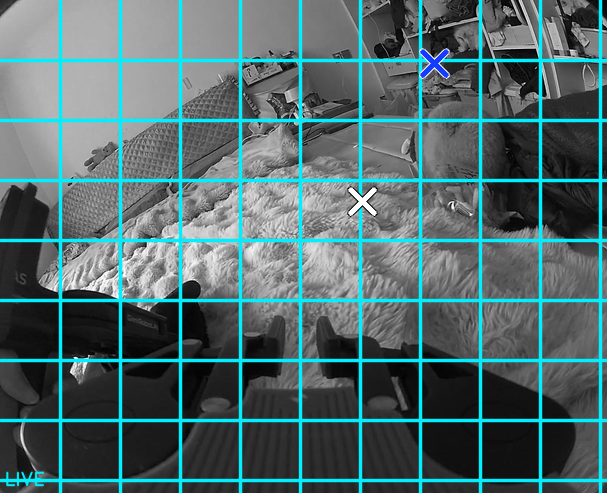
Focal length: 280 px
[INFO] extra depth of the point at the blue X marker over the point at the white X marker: 1.05m.
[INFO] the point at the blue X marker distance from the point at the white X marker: 1.80m.
